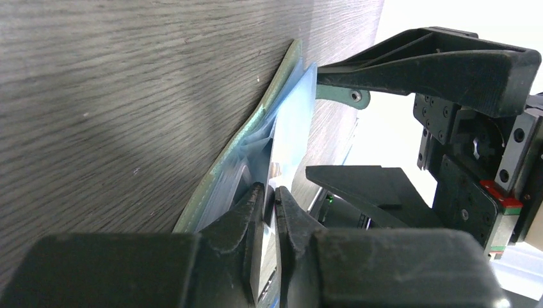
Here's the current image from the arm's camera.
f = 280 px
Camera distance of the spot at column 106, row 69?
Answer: 0.07 m
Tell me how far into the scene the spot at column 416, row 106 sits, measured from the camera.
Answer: 0.19 m
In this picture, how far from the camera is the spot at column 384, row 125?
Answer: 0.65 m
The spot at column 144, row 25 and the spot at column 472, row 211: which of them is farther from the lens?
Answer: The spot at column 472, row 211
